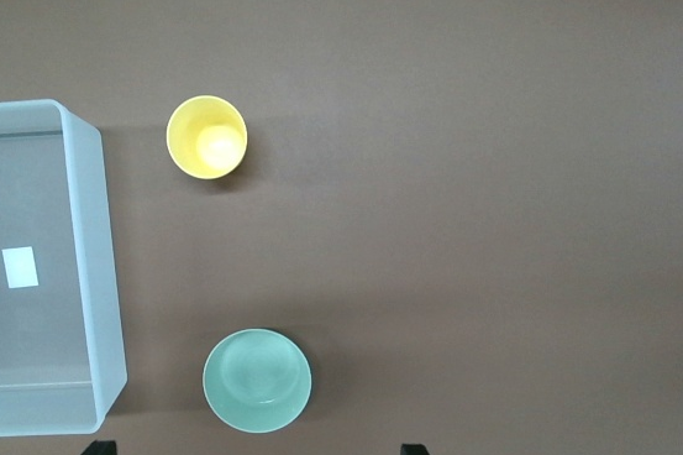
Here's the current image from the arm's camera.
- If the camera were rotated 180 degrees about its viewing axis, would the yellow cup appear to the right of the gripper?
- yes
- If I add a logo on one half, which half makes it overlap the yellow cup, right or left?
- left
